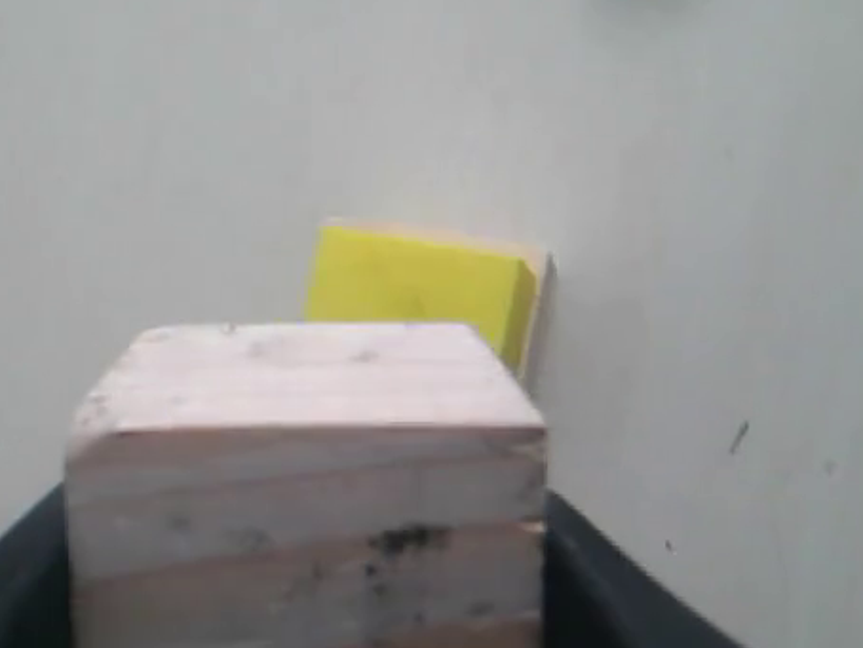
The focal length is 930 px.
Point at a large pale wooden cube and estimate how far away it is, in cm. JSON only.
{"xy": [305, 504], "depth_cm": 8.9}
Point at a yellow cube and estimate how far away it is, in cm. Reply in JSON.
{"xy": [377, 272], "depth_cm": 27.0}
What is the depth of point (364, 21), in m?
0.42
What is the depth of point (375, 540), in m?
0.09
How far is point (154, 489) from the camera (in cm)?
8.9
